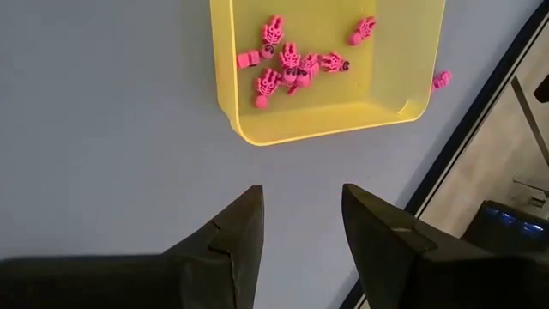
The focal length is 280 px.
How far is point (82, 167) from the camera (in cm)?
20.2
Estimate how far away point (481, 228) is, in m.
2.304
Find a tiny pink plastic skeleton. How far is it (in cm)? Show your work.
Pixel: (268, 82)
Endpoints: (255, 105), (273, 70)
Apparent span = √((273 - 255)² + (105 - 70)²) = 39 px
Physical span ≈ 3.3 cm
Distance = focal length × physical span / apparent span = 280 × 3.3 / 39 = 23.7 cm
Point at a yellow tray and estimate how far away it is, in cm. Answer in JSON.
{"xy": [374, 95], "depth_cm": 29.6}
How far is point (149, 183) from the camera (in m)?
0.227
